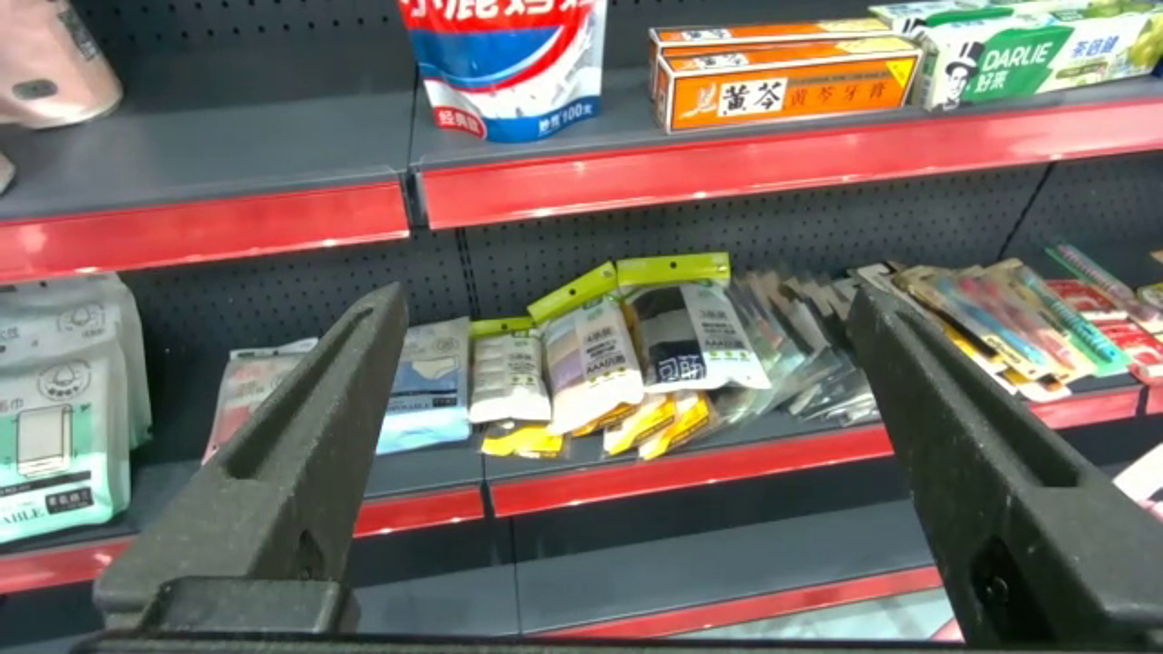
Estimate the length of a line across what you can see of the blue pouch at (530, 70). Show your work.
True span: about 12.9 cm
Edges: (418, 70), (602, 70)
Span in pixels = 602 - 418 = 184 px
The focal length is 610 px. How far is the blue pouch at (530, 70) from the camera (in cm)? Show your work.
Distance = focal length * true span / span in pixels = 610 * 12.9 / 184 = 42.8 cm
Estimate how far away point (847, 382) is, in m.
0.730
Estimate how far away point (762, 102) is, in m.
0.429
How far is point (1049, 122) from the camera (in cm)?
46.8
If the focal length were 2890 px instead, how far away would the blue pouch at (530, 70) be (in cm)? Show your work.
Distance = focal length * true span / span in pixels = 2890 * 12.9 / 184 = 202.6 cm
